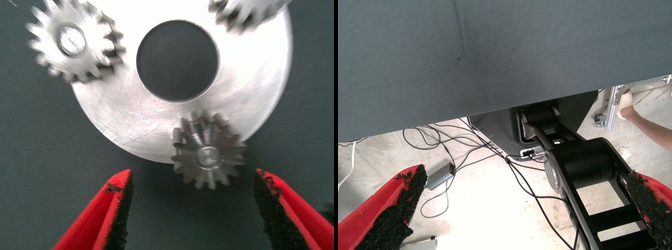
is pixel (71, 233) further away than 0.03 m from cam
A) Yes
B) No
A) Yes
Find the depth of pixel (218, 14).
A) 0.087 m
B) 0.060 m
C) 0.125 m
C) 0.125 m
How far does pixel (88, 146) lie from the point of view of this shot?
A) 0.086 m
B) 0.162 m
B) 0.162 m
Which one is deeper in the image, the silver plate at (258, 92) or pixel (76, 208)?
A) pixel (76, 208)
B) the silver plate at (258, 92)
A) pixel (76, 208)
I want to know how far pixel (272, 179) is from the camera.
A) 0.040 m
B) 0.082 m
B) 0.082 m
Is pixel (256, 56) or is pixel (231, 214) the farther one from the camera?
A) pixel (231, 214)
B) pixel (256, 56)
A) pixel (231, 214)
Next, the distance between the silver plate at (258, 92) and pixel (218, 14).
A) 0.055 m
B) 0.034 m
A) 0.055 m
